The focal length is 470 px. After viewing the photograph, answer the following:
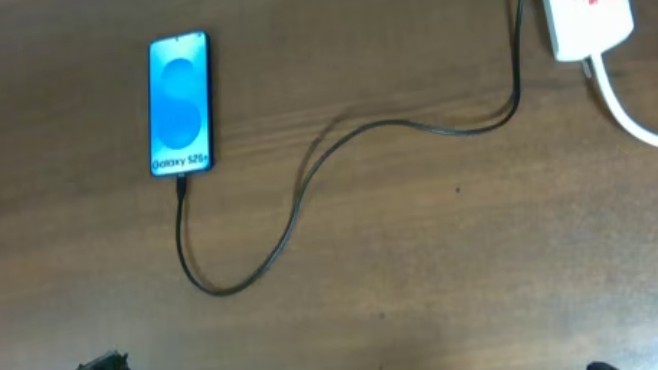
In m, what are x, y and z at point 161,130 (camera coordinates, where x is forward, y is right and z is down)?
(0.533, -0.184, -0.060)

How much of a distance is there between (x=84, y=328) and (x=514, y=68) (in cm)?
53.2

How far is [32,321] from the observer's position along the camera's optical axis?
0.549 m

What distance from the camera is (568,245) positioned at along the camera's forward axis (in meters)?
0.398

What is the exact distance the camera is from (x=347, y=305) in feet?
1.463

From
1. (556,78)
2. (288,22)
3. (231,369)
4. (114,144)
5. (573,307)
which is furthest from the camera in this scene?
(114,144)

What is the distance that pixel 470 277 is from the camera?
16.44 inches

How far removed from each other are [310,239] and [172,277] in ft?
0.525

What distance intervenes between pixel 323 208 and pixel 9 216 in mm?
398

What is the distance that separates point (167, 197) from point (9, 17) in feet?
1.163

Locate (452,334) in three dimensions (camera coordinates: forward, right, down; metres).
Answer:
(0.413, 0.113, 0.137)

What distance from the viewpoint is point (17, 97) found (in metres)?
0.616

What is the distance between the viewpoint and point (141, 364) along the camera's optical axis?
499 mm

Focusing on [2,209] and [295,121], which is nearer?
[295,121]

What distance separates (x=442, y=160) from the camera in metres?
0.443

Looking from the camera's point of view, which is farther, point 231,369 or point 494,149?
point 231,369

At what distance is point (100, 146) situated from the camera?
1.853 ft

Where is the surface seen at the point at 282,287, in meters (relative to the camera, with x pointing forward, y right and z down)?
(0.468, -0.045, 0.103)

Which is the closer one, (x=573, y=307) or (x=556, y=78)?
(x=573, y=307)

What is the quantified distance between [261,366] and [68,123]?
37.5 centimetres

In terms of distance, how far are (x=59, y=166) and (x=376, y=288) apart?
40.9 cm

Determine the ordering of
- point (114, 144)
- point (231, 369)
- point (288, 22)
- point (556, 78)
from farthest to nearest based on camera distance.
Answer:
point (114, 144) > point (288, 22) > point (231, 369) > point (556, 78)

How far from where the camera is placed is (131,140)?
553mm
